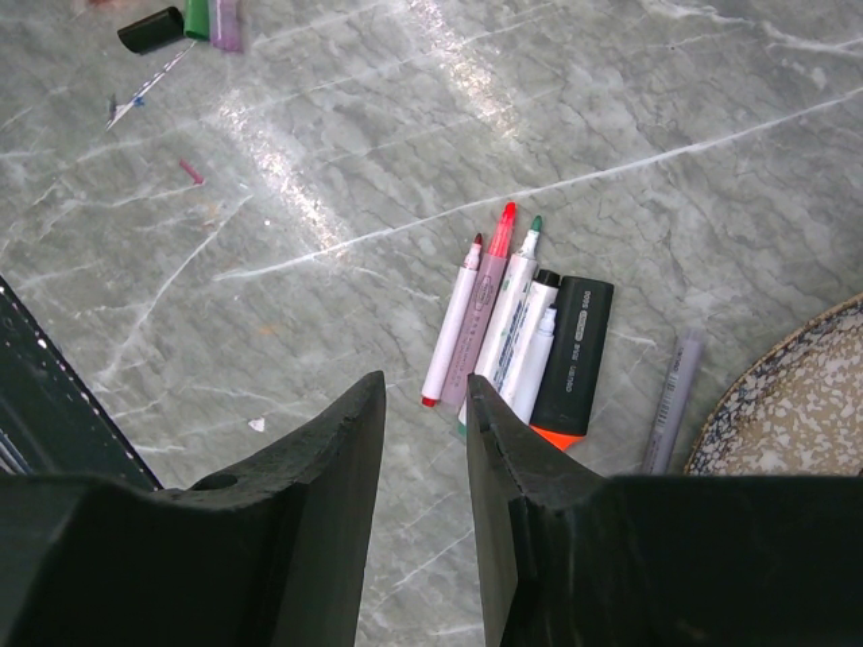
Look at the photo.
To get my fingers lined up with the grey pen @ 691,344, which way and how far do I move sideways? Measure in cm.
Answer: My estimate is 11.8 cm right.
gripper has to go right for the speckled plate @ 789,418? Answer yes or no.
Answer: yes
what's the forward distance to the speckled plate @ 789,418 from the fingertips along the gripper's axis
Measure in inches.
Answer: Approximately 1.5 in.
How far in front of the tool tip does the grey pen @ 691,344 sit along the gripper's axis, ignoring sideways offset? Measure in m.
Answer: 0.065 m ahead.
